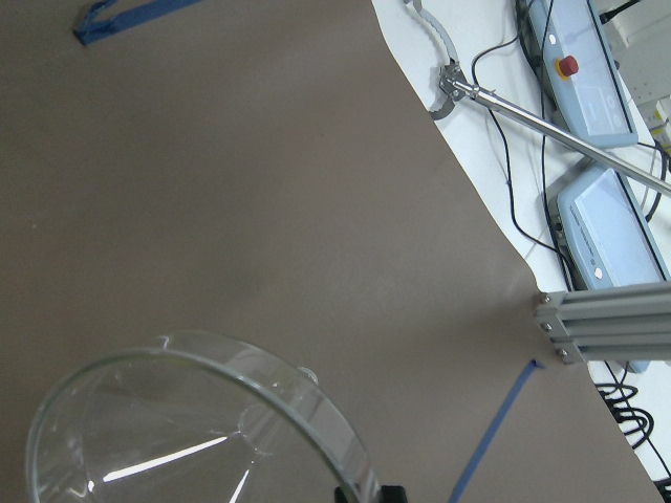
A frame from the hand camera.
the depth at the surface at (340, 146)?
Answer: Depth: 36.9cm.
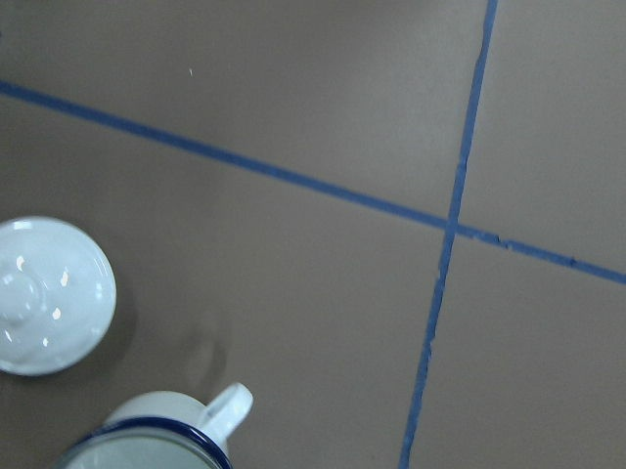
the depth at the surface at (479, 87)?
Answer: Depth: 42.5cm.
